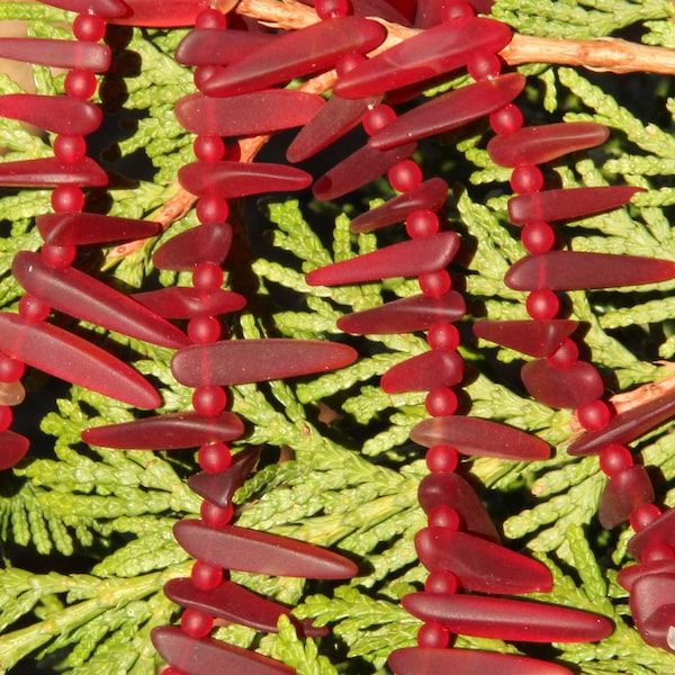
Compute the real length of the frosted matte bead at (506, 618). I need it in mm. 26 mm
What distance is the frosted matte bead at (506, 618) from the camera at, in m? 0.198 m
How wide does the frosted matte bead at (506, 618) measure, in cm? 0.5 cm
